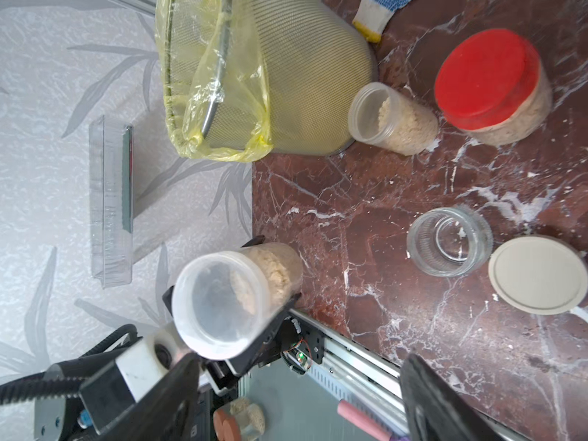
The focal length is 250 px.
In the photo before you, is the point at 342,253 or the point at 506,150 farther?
the point at 342,253

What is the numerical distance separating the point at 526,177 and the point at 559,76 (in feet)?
0.324

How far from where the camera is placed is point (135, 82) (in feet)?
2.160

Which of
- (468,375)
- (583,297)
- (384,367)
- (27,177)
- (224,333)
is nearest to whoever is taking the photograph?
(224,333)

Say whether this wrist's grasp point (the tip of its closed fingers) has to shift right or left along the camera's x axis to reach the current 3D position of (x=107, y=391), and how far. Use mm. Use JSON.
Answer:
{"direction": "left", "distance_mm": 109}

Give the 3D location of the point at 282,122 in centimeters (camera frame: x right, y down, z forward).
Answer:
(-1.5, -12.9, 35.1)

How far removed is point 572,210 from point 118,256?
0.806 m

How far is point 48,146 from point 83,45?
0.769 feet

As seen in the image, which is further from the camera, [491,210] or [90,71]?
[90,71]

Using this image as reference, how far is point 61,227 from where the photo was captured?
1.946 feet

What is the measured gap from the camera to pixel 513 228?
291 millimetres

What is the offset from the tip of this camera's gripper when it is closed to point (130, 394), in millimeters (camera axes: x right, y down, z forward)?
(-96, 42, 48)

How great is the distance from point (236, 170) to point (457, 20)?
0.668 metres

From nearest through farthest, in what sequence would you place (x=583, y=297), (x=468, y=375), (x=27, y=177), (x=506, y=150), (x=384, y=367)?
(x=583, y=297) → (x=506, y=150) → (x=468, y=375) → (x=384, y=367) → (x=27, y=177)

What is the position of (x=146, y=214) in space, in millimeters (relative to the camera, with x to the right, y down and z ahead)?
(-410, -17, 697)

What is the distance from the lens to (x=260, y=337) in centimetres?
20.6

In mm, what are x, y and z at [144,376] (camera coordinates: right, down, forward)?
(-86, 85, 145)

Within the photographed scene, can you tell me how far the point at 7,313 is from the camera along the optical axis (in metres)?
0.550

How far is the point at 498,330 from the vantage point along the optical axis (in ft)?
1.006

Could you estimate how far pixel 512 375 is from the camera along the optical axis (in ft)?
0.975

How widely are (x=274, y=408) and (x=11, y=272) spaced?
72.0cm

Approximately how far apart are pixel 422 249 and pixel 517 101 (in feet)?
0.621

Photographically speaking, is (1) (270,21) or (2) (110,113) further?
(2) (110,113)

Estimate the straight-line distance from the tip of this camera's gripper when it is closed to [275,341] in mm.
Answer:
533

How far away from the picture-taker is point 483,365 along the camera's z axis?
1.049 feet

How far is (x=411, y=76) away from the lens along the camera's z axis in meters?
0.378

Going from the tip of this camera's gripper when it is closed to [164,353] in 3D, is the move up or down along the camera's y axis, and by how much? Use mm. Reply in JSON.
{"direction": "down", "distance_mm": 29}
